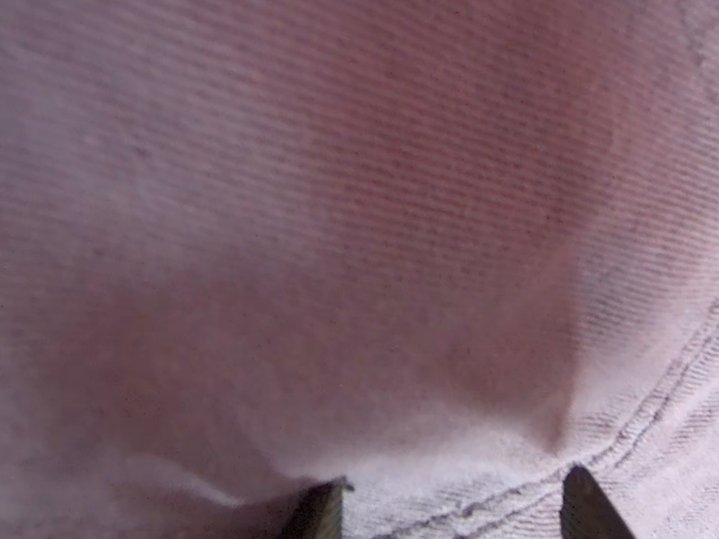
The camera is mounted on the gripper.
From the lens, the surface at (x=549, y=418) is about 10cm away.
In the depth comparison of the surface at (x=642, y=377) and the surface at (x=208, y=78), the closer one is the surface at (x=208, y=78).
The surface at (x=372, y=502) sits 10cm from the camera.
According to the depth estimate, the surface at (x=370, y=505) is 10cm from the camera.
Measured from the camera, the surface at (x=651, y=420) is 11cm away.
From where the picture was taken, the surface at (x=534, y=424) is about 10cm away.
